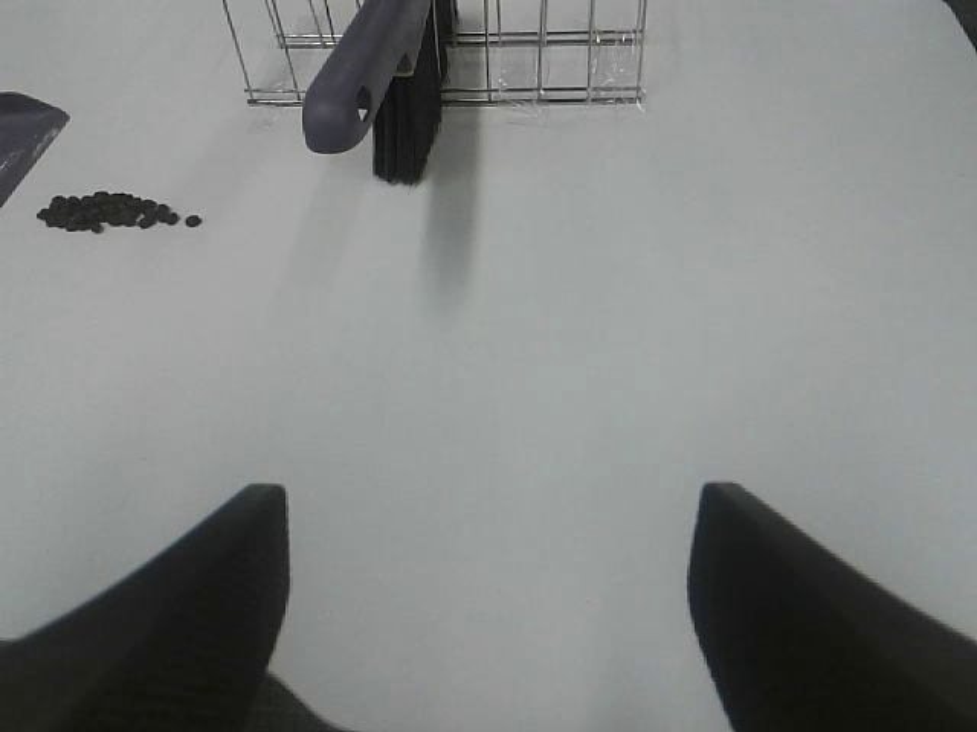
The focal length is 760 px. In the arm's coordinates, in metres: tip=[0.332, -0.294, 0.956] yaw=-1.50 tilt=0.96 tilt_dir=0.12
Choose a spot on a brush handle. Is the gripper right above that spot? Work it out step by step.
Brush handle: pixel (377, 46)
Going straight down, the gripper lands: below the picture
Error right in the picture ≈ -0.059 m
Error up in the picture ≈ 0.293 m
Picture right, in the arm's axes = (cos(yaw), sin(yaw)) = (cos(-1.50), sin(-1.50)) = (0.071, -0.997)
Picture up, in the arm's axes = (-sin(yaw), cos(yaw)) = (0.997, 0.071)
Move = error right × picture right + error up × picture up = -0.059 × (0.071, -0.997) + 0.293 × (0.997, 0.071) = (0.288, 0.080) m
New position = tip + move = (0.332, -0.294) + (0.288, 0.080) = (0.620, -0.214) m
Length of the move = √(0.288² + 0.080²) = 0.299 m
Lined up (within 0.02 m)? 0.299 ≥ 0.02, so no
